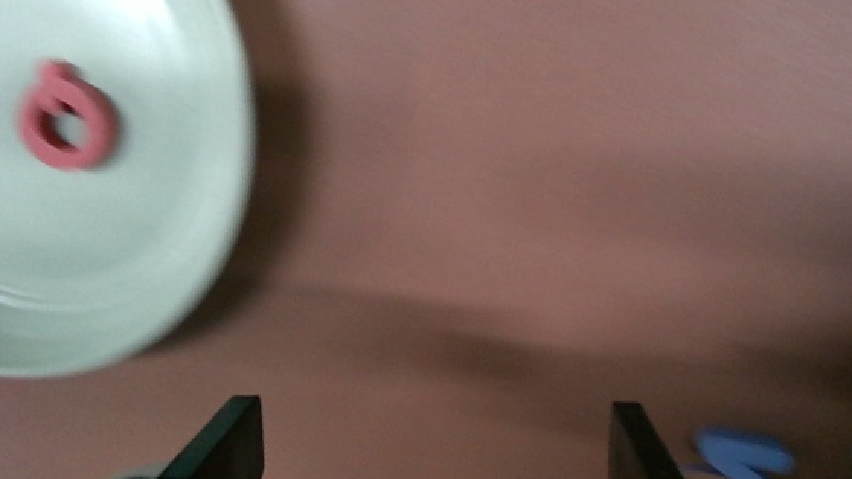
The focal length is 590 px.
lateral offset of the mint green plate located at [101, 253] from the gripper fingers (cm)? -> It's 13.3 centimetres to the left.
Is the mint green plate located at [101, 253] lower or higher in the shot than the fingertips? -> In the shot, the mint green plate located at [101, 253] appears higher than the fingertips.
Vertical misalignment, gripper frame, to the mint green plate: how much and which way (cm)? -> Should be 3.8 centimetres up.
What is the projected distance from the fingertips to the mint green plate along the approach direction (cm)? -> Around 6.4 centimetres forward.
